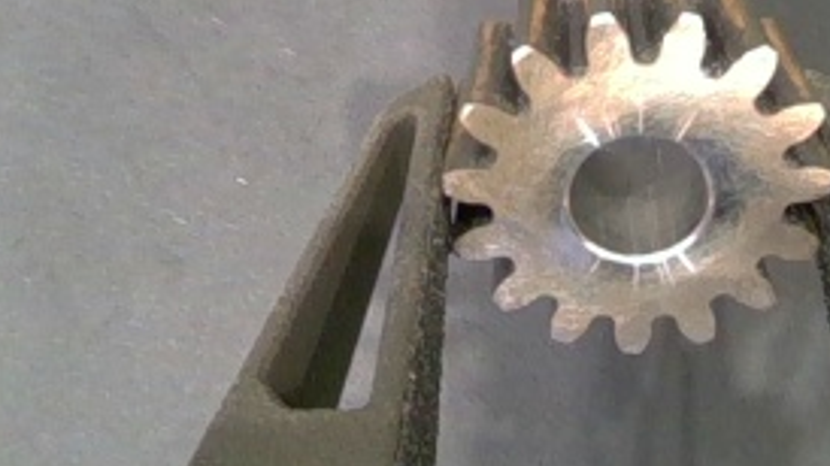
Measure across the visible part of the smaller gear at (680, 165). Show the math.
Actual span: about 3.9 cm
Edges: (457, 120), (825, 194)
Span in pixels = sqrt((825 - 457)^2 + (194 - 120)^2) = 375 px
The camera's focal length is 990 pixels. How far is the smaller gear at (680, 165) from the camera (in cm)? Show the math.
Distance from the camera = focal length * actual span / span in pixels = 990 * 3.9 / 375 = 10.3 cm
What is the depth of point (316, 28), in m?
0.199
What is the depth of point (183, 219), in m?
0.213
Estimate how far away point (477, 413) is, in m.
0.228
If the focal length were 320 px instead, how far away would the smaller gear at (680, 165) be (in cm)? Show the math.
Distance from the camera = focal length * actual span / span in pixels = 320 * 3.9 / 375 = 3.3 cm
